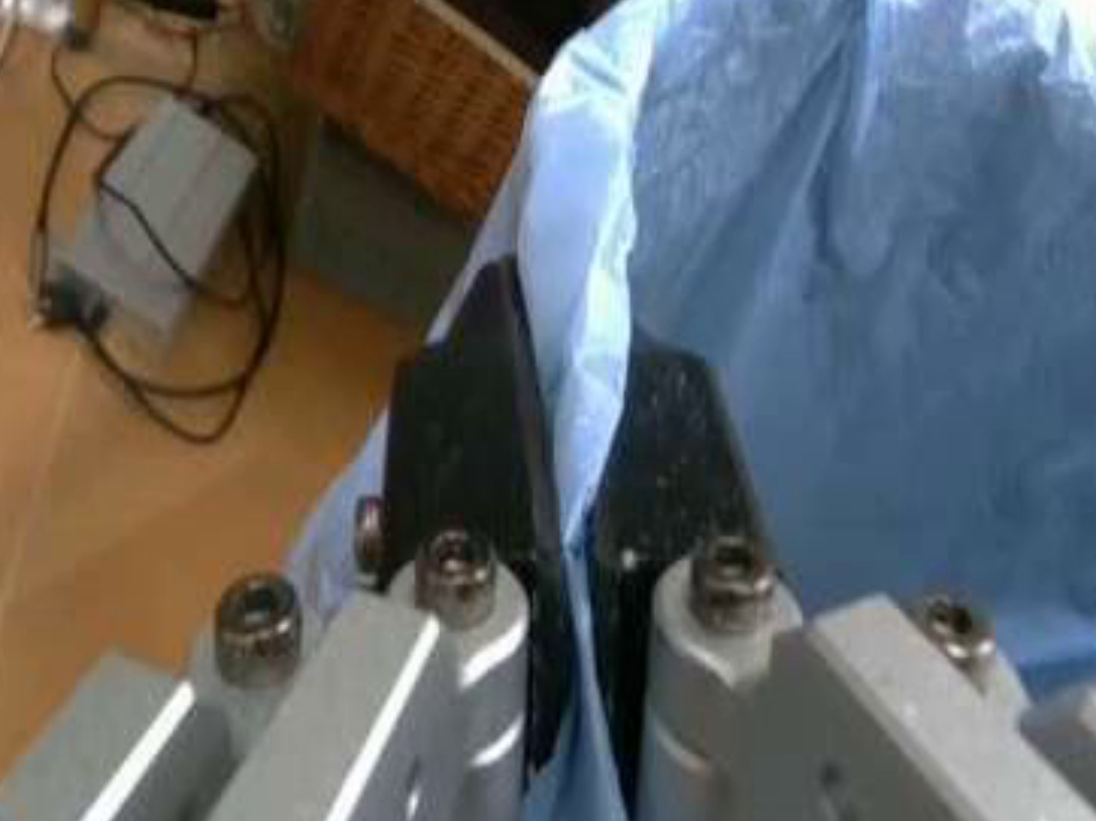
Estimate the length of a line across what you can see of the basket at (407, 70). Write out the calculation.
Actual size: about 17.9 cm
Endpoints: (352, 141), (455, 10)
Size in the image = sqrt((455 - 352)^2 + (141 - 10)^2) = 167 px
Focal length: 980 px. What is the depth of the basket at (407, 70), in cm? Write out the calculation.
Depth = focal length * actual size / size in the image = 980 * 17.9 / 167 = 105.0 cm
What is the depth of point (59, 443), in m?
0.94
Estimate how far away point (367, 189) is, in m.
1.16
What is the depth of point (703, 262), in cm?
19.1
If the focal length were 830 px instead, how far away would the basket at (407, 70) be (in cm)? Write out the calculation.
Depth = focal length * actual size / size in the image = 830 * 17.9 / 167 = 89.0 cm
